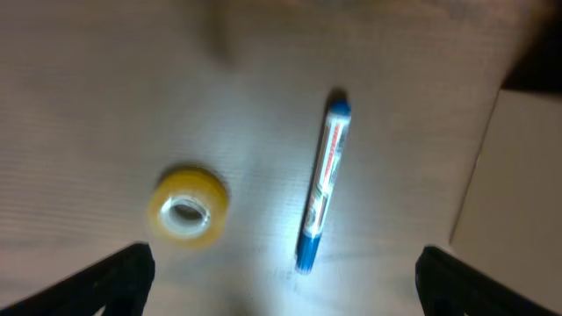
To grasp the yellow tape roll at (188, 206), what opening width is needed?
roughly 5.4 cm
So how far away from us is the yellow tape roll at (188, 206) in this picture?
Somewhere near 21.2 cm.
